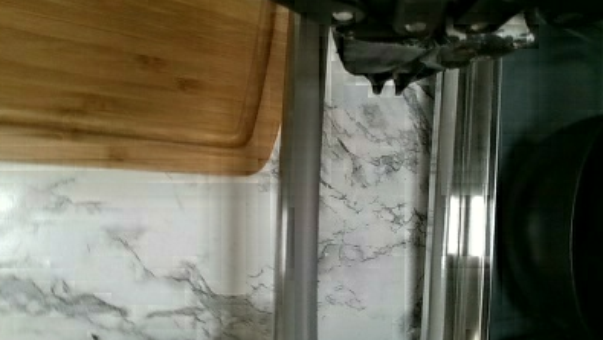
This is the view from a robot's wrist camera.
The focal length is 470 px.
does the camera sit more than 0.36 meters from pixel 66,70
no

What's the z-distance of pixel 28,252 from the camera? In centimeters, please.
21.4 centimeters

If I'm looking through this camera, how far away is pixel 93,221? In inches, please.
9.0 inches

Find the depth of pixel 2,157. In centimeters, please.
19.1 centimeters

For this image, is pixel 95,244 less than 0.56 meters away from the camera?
yes

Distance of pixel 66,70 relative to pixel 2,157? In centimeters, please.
4.4 centimeters

